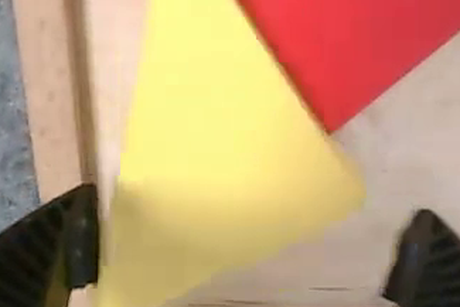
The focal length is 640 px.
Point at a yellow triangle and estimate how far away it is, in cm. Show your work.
Position in the image: (214, 149)
Edge pixels: (128, 116), (347, 158)
Size in the image = sqrt((347 - 128)**2 + (158 - 116)**2) = 223 px
Physical size ~ 4.5 cm
Distance = focal length * physical size / size in the image = 640 * 4.5 / 223 = 12.9 cm
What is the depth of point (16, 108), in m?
0.139
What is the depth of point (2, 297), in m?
0.095
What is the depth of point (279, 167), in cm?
12.8
